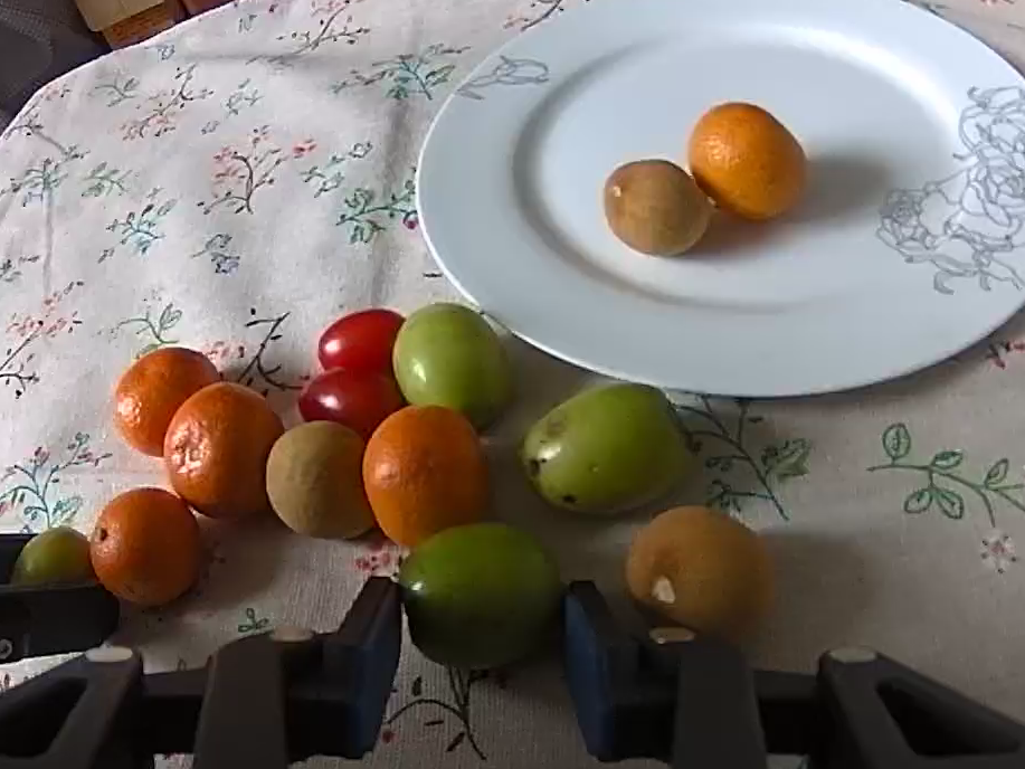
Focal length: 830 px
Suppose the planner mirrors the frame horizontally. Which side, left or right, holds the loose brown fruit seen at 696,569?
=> Left.
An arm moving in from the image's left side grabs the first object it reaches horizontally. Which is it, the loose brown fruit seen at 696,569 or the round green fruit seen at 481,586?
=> The round green fruit.
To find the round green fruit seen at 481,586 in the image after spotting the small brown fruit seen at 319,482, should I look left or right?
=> Right.
